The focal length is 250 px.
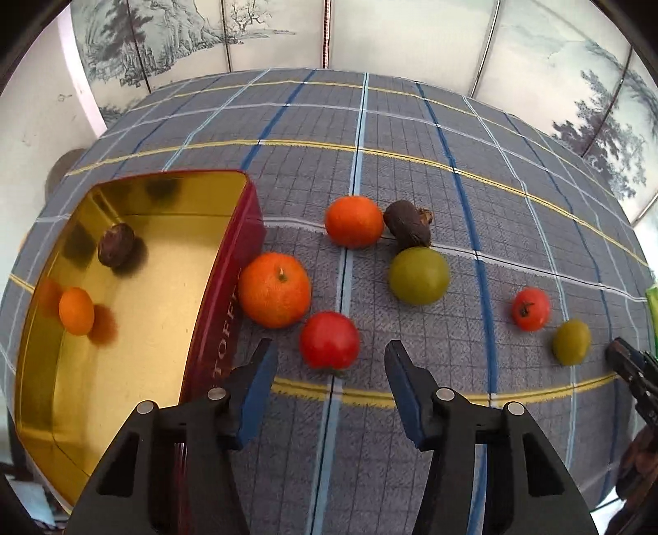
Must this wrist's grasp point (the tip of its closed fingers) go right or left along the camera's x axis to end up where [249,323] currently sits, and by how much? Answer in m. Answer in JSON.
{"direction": "left", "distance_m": 0.048}

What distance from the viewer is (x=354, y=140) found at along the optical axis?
0.238 m

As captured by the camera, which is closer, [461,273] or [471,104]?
[461,273]

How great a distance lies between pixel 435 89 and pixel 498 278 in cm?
43.2

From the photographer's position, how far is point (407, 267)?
0.134 metres

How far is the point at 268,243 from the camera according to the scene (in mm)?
172

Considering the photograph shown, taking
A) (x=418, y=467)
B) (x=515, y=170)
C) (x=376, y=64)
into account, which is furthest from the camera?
(x=376, y=64)

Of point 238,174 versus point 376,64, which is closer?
point 238,174

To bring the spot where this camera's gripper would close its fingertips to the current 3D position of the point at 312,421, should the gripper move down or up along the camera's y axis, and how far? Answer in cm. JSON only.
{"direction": "down", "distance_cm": 4.1}

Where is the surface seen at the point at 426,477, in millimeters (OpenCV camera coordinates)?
(55, 113, 103)

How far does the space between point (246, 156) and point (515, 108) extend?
89.4cm

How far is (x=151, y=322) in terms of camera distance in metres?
0.139

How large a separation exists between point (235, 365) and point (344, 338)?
6.6cm

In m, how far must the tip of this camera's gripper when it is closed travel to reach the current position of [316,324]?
0.017

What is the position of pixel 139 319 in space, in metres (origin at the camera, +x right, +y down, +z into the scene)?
(-0.133, 0.028, 0.139)

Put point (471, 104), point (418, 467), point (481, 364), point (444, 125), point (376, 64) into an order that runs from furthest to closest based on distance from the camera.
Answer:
point (376, 64) > point (471, 104) > point (444, 125) > point (481, 364) > point (418, 467)

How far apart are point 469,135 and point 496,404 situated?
33.4 cm

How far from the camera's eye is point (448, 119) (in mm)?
293

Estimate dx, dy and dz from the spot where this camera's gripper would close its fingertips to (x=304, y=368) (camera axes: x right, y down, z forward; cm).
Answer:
(-1.4, 1.5, 0.3)

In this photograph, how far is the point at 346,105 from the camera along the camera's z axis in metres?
0.286

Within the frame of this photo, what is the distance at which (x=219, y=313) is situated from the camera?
0.110 metres

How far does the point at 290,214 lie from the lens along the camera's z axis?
184 mm

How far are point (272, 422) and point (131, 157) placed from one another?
1.188 ft

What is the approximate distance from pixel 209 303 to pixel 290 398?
0.219 feet

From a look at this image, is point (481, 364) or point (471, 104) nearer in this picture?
point (481, 364)

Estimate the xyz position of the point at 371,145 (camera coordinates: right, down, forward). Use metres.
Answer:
(0.044, -0.139, 0.235)

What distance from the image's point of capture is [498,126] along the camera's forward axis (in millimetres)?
319
